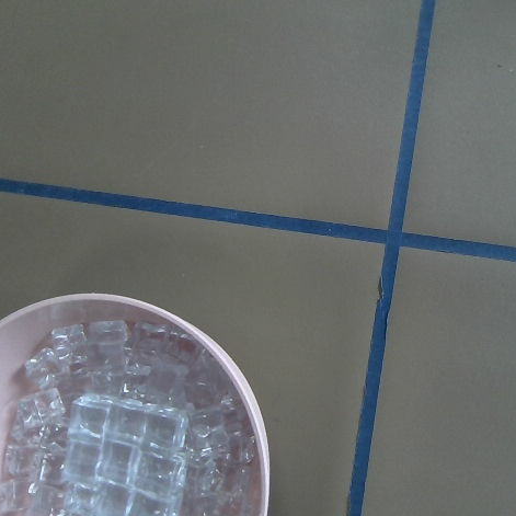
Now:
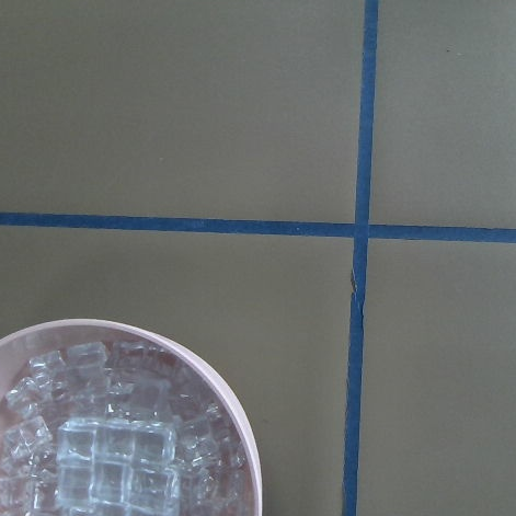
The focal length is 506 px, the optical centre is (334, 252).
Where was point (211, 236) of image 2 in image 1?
[243, 228]
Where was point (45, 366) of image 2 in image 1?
[67, 338]
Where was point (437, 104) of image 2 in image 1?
[484, 118]
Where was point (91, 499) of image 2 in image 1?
[97, 477]
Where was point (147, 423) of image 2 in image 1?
[160, 407]
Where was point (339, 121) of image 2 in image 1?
[382, 126]
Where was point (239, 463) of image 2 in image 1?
[247, 459]
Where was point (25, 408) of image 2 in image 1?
[42, 378]
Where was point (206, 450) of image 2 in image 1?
[216, 442]
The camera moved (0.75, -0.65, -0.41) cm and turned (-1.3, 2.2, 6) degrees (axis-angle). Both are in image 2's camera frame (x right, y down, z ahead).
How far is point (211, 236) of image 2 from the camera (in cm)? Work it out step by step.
Match in image 1: (243, 228)
Lens distortion: small
With the camera's turn undone = (243, 228) rotated by (1.3, -2.2, -6) degrees = (220, 227)
Parallax in x = 220 − 211 = 9 px, too small to triangulate
Depth by eye ≈ 37.6 cm
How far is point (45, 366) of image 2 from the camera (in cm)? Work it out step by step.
Match in image 1: (67, 338)
Lens distortion: small
With the camera's turn undone = (67, 338) rotated by (1.3, -2.2, -6) degrees = (53, 357)
Parallax in y = 357 − 366 = -9 px, too small to triangulate
Depth by eye ≈ 32.1 cm
